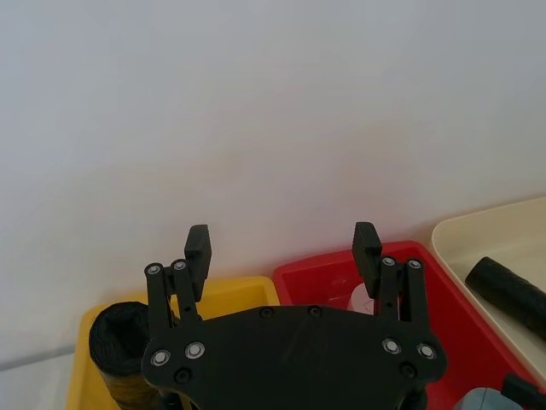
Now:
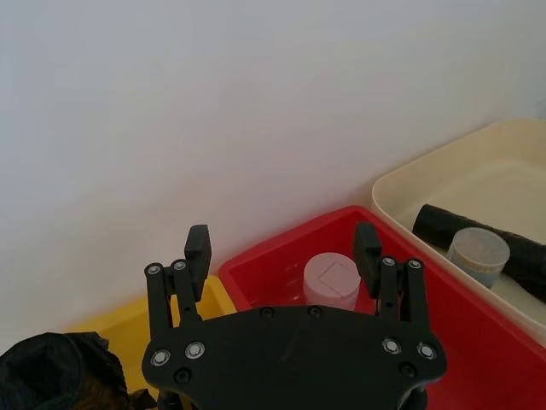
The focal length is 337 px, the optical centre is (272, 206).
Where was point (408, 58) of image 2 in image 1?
[503, 110]
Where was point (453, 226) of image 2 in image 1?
[510, 286]
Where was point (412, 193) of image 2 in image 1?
[474, 241]
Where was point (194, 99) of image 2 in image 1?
[289, 122]
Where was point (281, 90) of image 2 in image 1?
[369, 125]
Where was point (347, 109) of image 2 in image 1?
[427, 150]
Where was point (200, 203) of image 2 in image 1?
[270, 212]
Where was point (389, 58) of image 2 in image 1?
[483, 108]
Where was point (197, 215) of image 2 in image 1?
[265, 222]
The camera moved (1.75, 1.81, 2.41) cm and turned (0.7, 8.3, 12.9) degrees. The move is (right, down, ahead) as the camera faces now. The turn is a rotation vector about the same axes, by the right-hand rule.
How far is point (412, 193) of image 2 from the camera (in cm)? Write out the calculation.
Same point in image 1: (474, 241)
Lens distortion: small
Corrected for the turn = (474, 241) rotated by (-0.7, -8.3, -12.9) degrees = (416, 205)
Disparity in y = 205 - 193 = 12 px
Pixels from centre = 205 - 206 = -1 px
Depth = (focal length * move down - pixels from centre * move ahead) / disparity = (337 * 1.81 - (-1) * 2.41) / 12 = (609.97 - (-2.41)) / 12 = 612.38 / 12 = 51.0 cm
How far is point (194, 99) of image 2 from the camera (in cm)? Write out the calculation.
Same point in image 1: (289, 122)
Lens distortion: small
Corrected for the turn = (289, 122) rotated by (-0.7, -8.3, -12.9) degrees = (222, 130)
Disparity in y = 130 - 99 = 31 px
Pixels from centre = 130 - 206 = -76 px
Depth = (focal length * move down - pixels from centre * move ahead) / disparity = (337 * 1.81 - (-76) * 2.41) / 31 = (609.97 - (-183.16)) / 31 = 793.13 / 31 = 25.6 cm
